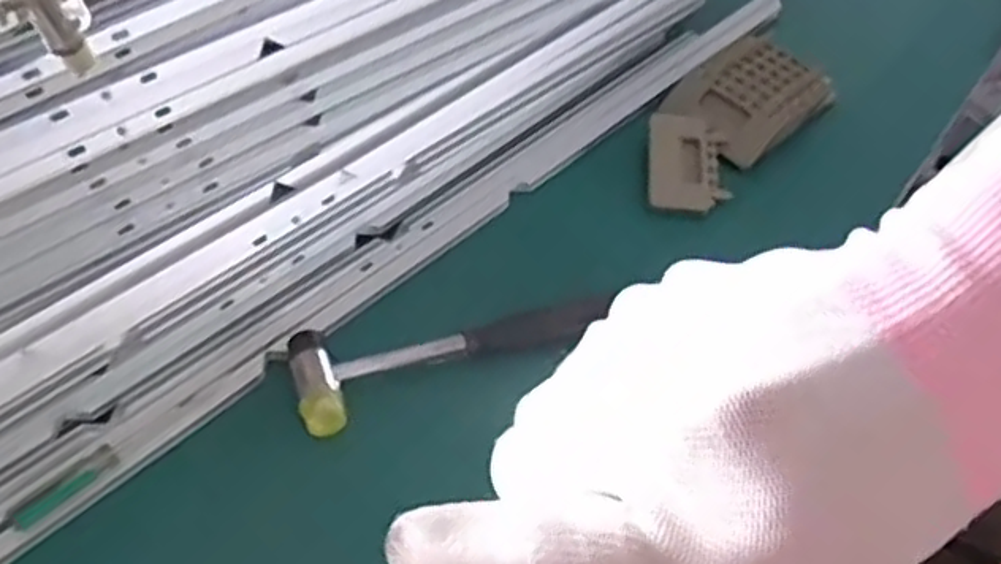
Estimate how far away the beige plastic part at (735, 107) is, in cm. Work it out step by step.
Opposite edges: (658, 111), (833, 92)
Physical span ≈ 13.3 cm
Span in the image = √((833 - 658)² + (111 - 92)²) = 176 px
Focal length ≈ 890 px
Depth = focal length · physical span / span in the image = 890 · 13.3 / 176 = 67.3 cm
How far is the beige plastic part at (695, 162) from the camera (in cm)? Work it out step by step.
Opposite edges: (689, 116), (689, 212)
Physical span ≈ 6.9 cm
Span in the image = 212 - 116 = 96 px
Depth = focal length · physical span / span in the image = 890 · 6.9 / 96 = 64.0 cm
